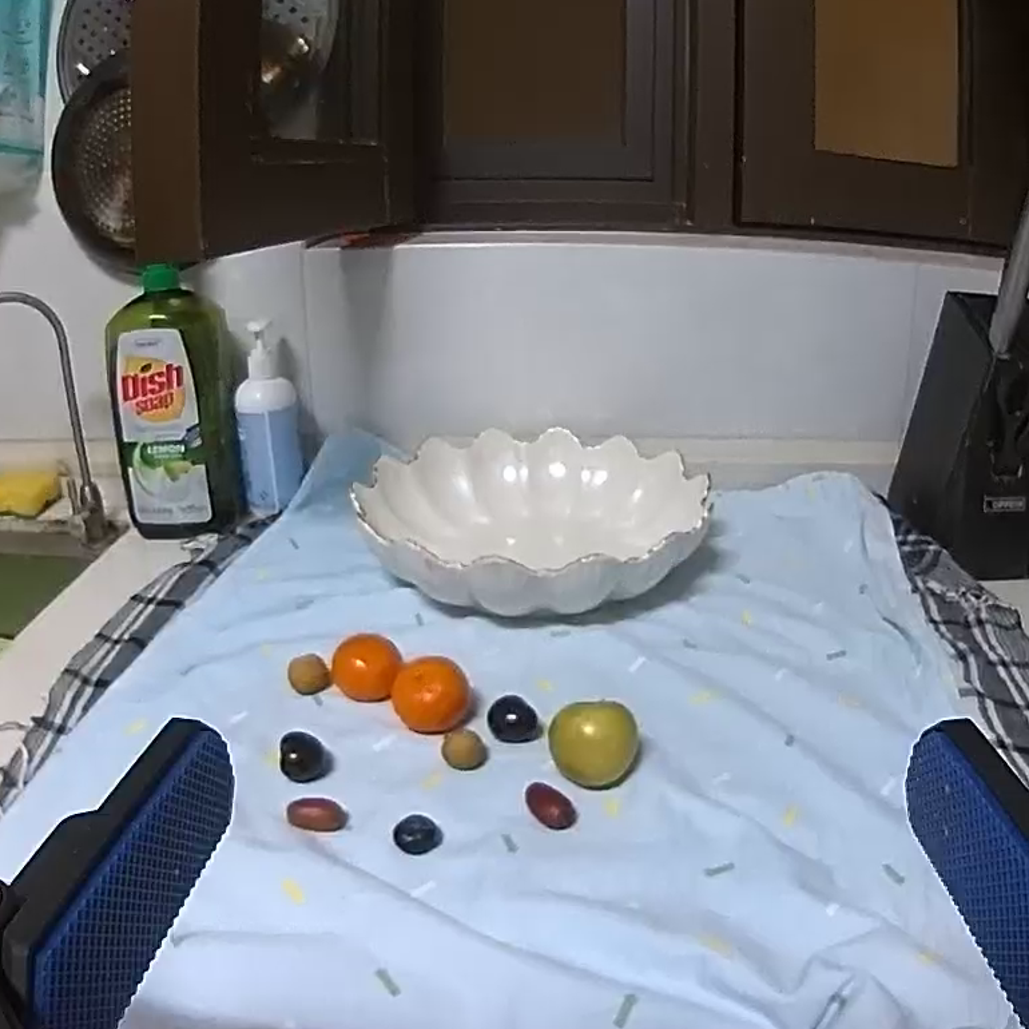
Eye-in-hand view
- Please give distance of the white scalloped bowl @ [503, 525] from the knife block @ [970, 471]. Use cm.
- 40.5 centimeters
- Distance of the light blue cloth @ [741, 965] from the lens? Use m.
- 0.296 meters
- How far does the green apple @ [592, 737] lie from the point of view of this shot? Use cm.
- 40.9 centimeters
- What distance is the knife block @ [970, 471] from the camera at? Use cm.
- 62.3 centimeters
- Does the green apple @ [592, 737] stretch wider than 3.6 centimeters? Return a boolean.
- True
